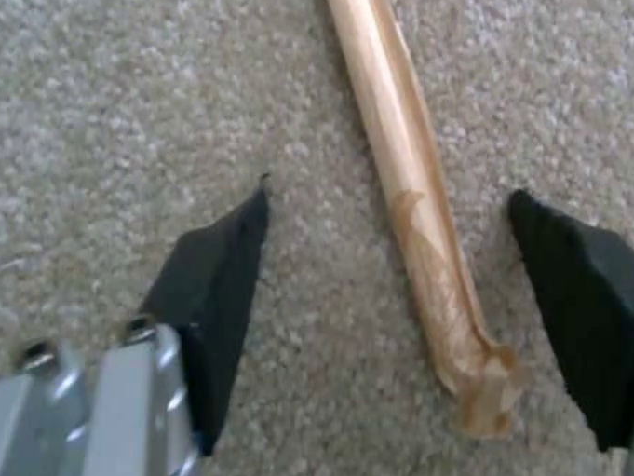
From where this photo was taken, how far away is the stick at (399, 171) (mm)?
roughly 137 mm
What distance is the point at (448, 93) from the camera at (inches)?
roughly 6 in
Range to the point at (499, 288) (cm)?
roughly 14 cm
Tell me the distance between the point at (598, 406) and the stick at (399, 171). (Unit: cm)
roughly 7 cm
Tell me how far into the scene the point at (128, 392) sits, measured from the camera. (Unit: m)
roughly 0.07 m
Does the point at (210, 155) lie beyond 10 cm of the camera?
yes
